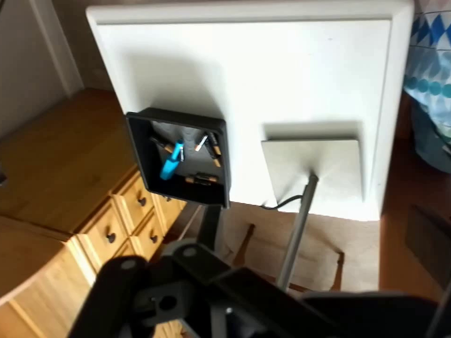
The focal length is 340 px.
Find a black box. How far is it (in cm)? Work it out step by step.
Position in the image: (211, 195)
Edges: (133, 148), (228, 164)
Size in the image = sqrt((228 - 133)**2 + (164 - 148)**2) = 96 px
Actual size ~ 17.1 cm
Depth = focal length * actual size / size in the image = 340 * 17.1 / 96 = 60.6 cm
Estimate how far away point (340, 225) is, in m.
1.65
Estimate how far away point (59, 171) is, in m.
1.12
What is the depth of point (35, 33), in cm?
139.9
